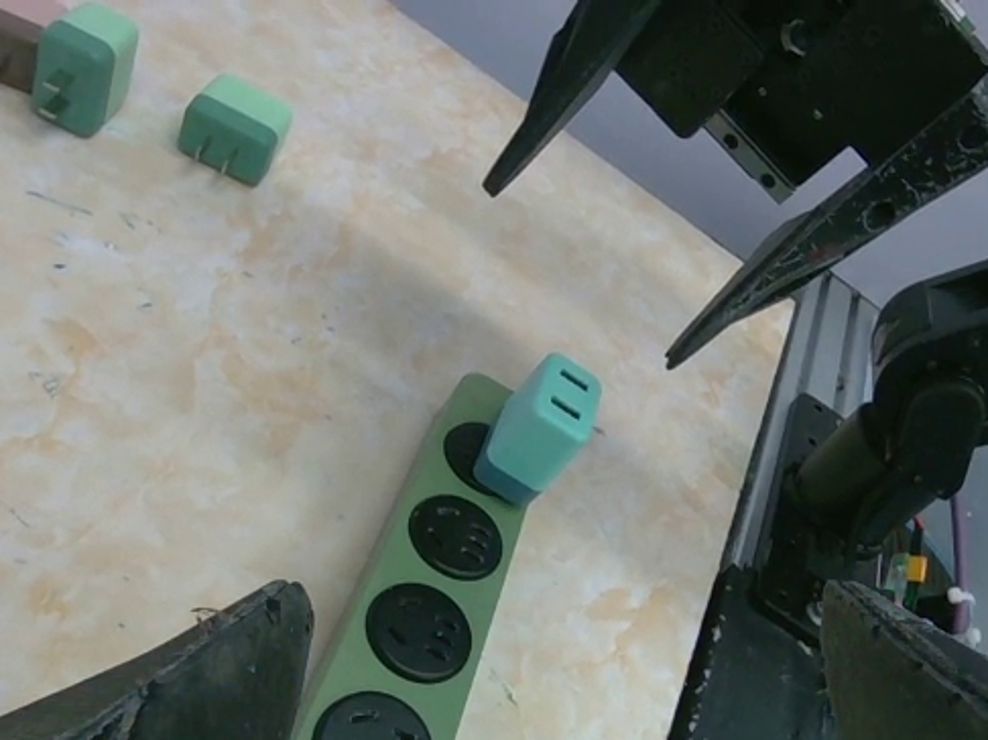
Which appears later when sweeping across the photo from right to left, the plug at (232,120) or the green power strip? Return JSON.

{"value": "the plug"}

From this camera angle, which side of the plug should you search to find the green power strip: left or right? Return JSON.

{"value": "right"}

